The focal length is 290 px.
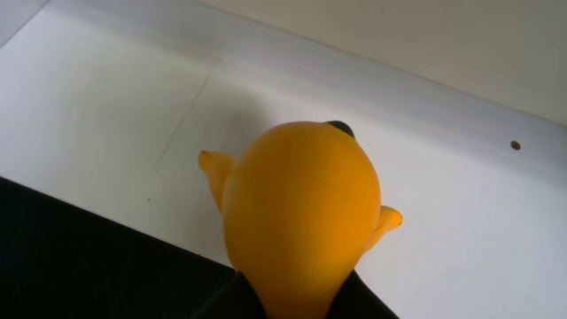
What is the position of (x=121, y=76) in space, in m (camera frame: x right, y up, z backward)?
(-0.125, 0.067, -0.229)

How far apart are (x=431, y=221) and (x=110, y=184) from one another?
21.9 centimetres

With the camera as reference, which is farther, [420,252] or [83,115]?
[83,115]

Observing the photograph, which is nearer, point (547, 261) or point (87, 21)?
point (547, 261)

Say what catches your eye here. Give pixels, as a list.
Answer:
- orange toy [301, 213]

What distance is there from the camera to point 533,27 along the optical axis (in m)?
0.181

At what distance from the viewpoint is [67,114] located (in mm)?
213

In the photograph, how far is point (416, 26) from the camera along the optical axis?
0.676ft

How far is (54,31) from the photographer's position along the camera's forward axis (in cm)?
24.5

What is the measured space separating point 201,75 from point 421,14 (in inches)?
6.63

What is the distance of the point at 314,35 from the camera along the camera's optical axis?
24.7cm

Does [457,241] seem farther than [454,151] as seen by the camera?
No

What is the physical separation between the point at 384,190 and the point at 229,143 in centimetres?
11.5

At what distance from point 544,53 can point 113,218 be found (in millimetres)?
305

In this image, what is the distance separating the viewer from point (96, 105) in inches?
8.55

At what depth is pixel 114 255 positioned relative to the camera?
0.586 ft

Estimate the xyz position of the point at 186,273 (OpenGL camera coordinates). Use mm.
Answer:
(-56, -70, -177)

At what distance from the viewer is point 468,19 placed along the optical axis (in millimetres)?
190
